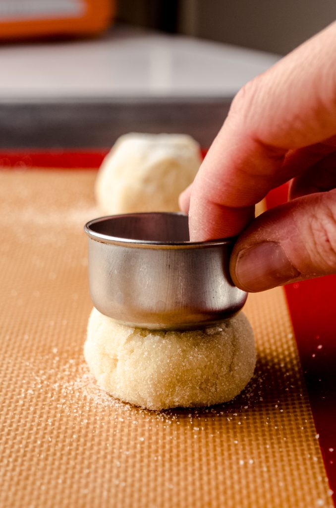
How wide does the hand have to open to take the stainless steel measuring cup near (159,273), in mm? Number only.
53

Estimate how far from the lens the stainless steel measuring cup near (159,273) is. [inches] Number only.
11.2

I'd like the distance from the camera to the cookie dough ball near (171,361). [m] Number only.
0.295

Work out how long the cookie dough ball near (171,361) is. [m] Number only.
0.056

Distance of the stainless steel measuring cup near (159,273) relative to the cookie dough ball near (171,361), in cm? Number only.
3.1

